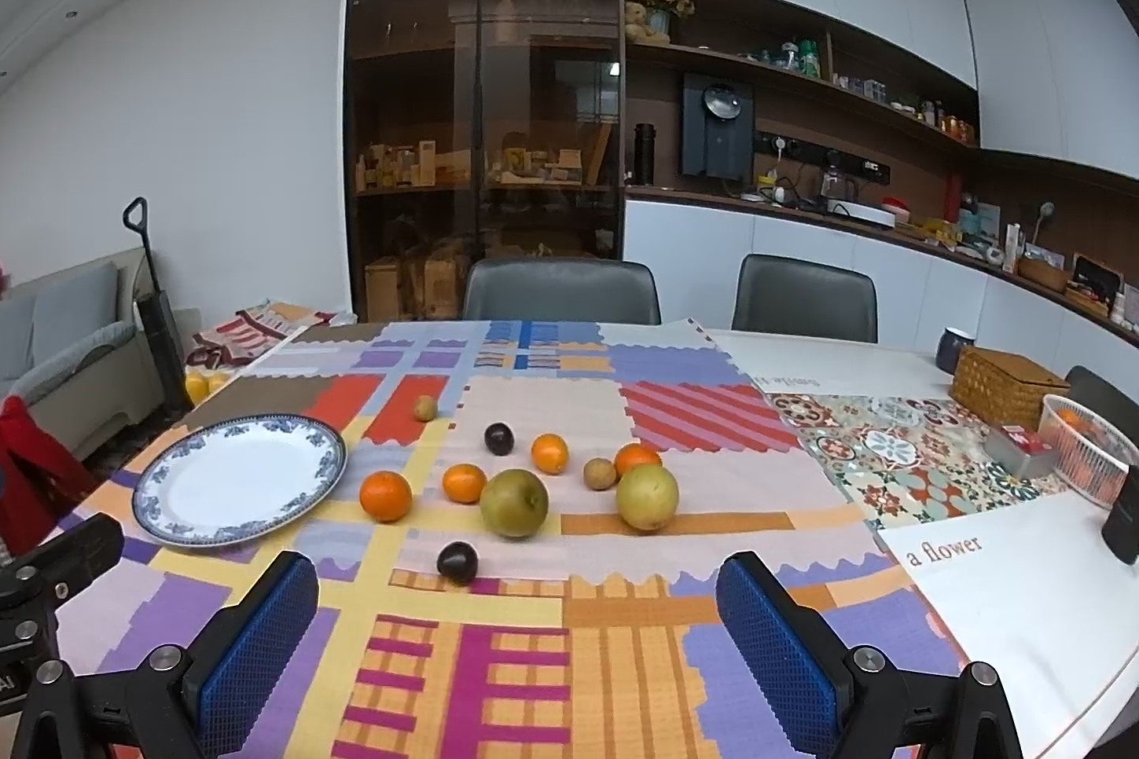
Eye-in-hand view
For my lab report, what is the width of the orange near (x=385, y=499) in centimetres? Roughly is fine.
4 cm

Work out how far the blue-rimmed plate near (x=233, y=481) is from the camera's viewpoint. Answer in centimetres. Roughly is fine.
39 cm

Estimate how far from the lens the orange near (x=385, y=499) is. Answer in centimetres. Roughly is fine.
34 cm

